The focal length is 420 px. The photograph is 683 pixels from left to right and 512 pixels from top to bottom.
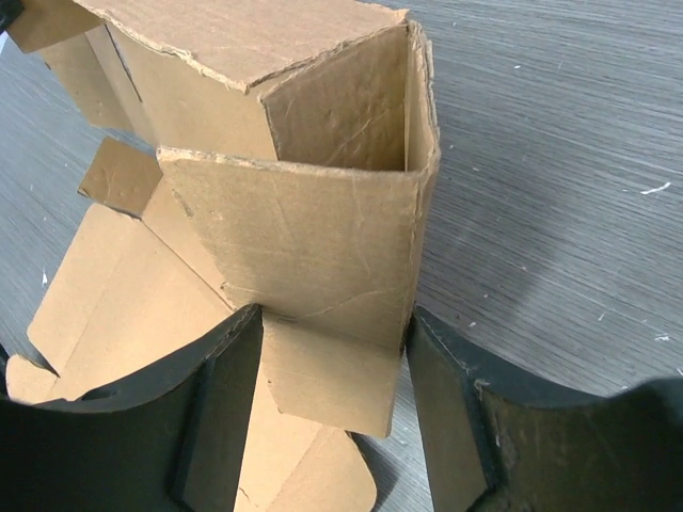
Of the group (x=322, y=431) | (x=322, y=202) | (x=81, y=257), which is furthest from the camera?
(x=81, y=257)

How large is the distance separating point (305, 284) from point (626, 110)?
20.3 cm

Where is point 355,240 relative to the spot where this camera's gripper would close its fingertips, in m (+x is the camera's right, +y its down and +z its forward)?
(0.007, -0.023, -0.048)

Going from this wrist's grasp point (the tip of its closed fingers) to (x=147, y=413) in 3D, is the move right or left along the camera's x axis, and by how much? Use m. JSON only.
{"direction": "left", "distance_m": 0.026}

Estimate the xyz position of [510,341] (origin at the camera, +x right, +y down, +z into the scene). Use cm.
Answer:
(9.4, 4.4, 22.5)

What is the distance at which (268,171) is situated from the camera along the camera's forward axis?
0.301 feet

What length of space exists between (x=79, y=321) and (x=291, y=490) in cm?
27.6

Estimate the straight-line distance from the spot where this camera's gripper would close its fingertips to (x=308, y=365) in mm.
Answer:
29

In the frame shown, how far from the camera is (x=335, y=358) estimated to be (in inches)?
6.11

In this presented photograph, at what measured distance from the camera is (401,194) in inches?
3.44

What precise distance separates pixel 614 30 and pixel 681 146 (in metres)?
0.074

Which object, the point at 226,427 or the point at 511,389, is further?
the point at 226,427

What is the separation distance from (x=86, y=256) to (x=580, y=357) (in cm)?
42.9

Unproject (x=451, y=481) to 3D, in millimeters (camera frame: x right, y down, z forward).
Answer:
(26, 49, 92)

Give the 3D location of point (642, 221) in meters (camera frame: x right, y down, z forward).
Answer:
(0.152, -0.020, 0.205)

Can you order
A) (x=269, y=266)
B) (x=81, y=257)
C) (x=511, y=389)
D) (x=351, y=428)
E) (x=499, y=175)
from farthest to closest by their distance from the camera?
(x=81, y=257), (x=499, y=175), (x=351, y=428), (x=269, y=266), (x=511, y=389)

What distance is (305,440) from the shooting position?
0.896 feet

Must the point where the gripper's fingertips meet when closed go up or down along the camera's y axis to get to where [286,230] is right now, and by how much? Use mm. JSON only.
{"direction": "up", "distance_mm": 25}

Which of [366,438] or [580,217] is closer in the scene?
[580,217]

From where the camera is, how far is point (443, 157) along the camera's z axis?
25.8 cm

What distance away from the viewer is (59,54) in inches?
11.60

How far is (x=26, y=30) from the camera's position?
253mm

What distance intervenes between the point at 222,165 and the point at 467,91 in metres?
0.213

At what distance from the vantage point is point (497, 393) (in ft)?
0.231

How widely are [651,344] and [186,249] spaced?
320 mm

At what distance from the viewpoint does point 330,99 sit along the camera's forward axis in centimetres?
10.9

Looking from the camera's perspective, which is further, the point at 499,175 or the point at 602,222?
the point at 499,175
